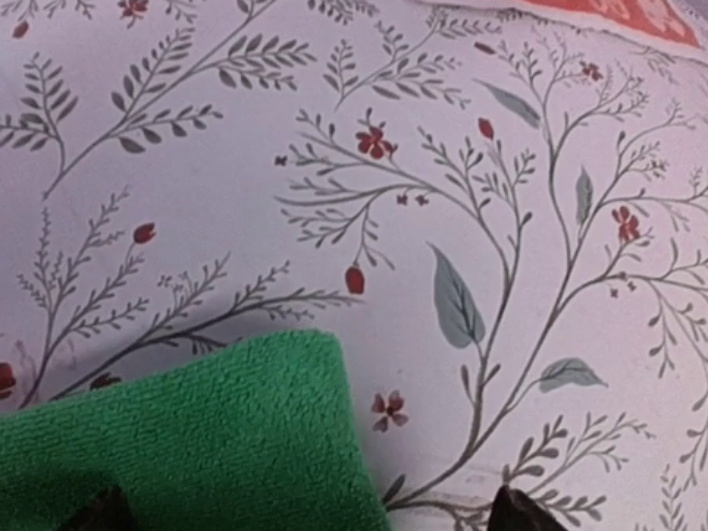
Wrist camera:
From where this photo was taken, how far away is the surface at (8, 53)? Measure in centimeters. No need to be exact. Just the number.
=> 15
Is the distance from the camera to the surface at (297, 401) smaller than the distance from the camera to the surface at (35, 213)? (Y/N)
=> Y
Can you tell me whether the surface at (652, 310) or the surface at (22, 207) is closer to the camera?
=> surface at (22, 207)
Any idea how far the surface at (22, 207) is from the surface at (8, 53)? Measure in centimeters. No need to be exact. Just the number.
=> 7
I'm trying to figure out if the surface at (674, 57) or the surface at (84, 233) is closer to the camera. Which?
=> surface at (84, 233)
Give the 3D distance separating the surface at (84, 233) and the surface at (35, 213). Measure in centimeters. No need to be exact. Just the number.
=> 2
